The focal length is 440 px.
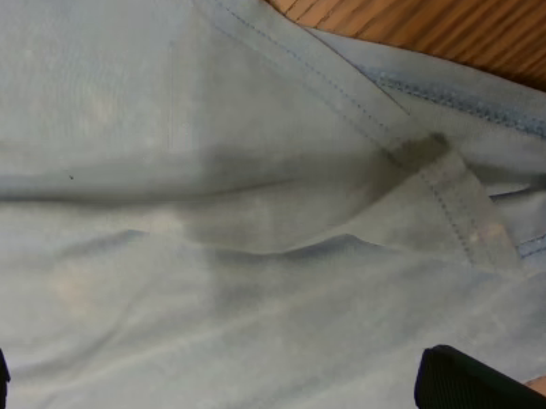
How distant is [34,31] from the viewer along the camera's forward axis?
0.173 meters

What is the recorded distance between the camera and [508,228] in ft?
0.576

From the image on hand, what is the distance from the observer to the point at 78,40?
0.566ft

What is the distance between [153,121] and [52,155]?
5.4 cm

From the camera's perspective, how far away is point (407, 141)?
0.567ft

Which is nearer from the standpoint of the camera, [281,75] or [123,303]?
[281,75]

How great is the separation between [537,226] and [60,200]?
0.199m

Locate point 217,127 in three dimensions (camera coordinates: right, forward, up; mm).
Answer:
(-23, 179, 32)

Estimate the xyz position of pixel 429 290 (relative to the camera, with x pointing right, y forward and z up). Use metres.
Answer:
(0.065, 0.195, -0.036)

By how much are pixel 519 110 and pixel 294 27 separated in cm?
8.3

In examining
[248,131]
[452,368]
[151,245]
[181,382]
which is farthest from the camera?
[181,382]

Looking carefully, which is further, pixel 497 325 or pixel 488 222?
pixel 497 325

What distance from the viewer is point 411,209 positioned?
0.566 feet

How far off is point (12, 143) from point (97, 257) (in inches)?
2.66

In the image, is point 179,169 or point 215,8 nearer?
point 215,8

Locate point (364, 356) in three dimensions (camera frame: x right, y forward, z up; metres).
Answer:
(0.041, 0.212, -0.071)

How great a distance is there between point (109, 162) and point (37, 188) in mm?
43

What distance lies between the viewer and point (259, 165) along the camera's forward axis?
0.184 m

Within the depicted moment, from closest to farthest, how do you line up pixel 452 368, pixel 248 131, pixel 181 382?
pixel 452 368 → pixel 248 131 → pixel 181 382

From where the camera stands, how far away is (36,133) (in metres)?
0.190

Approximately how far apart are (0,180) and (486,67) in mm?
212

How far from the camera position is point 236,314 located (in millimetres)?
212

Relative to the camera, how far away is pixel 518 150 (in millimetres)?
169
